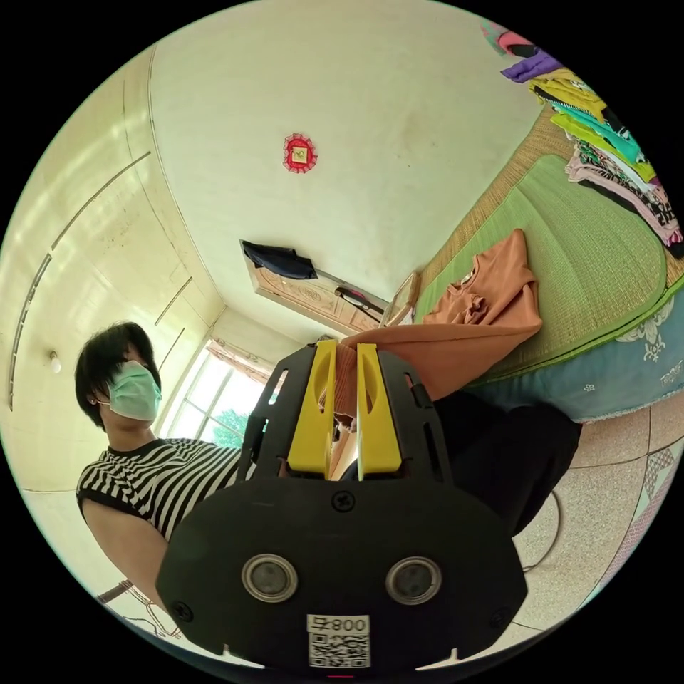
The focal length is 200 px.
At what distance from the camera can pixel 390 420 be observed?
7.3 centimetres

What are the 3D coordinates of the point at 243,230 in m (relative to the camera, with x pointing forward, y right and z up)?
(1.581, -0.982, 1.107)

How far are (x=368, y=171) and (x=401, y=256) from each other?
616 mm

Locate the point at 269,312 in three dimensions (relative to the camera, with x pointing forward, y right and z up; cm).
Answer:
(307.2, -123.2, 54.6)

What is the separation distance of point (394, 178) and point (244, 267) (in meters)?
2.003

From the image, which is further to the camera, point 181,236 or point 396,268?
point 181,236

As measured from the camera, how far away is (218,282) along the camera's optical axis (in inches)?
109.99

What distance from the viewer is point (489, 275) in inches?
19.68

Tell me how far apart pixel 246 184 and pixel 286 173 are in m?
0.400

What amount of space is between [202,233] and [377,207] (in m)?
2.086

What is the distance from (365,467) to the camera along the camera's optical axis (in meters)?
0.059

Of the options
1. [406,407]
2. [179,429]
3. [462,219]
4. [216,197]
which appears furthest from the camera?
[179,429]

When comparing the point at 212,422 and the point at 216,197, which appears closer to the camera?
the point at 216,197

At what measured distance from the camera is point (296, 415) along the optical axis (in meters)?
0.074

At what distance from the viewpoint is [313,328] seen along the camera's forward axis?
292.4 centimetres

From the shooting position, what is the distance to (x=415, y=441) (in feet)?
0.213

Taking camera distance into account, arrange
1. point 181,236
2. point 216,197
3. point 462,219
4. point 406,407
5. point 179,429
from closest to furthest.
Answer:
point 406,407 → point 462,219 → point 216,197 → point 181,236 → point 179,429

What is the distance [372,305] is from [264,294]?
164.2 cm

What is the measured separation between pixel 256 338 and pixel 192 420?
2148 millimetres

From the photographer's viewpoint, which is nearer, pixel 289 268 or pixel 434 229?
pixel 434 229

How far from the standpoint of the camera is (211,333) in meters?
3.322

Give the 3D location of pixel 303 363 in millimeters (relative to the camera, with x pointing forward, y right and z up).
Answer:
(99, -21, -8)

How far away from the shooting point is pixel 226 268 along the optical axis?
7.609 ft
